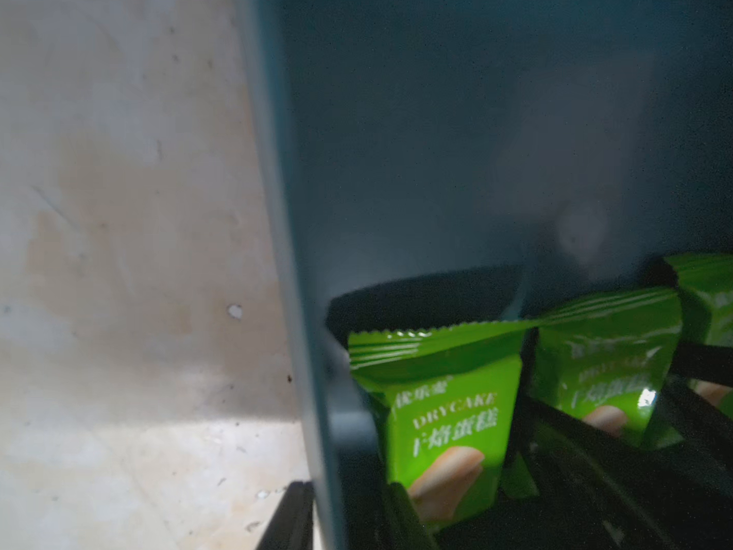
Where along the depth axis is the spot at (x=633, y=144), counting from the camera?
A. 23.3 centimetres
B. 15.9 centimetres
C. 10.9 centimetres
C. 10.9 centimetres
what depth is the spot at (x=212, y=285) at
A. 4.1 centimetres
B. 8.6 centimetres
B. 8.6 centimetres
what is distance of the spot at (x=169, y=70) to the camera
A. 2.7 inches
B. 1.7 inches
A. 2.7 inches
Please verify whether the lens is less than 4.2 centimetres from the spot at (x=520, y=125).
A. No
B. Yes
A. No
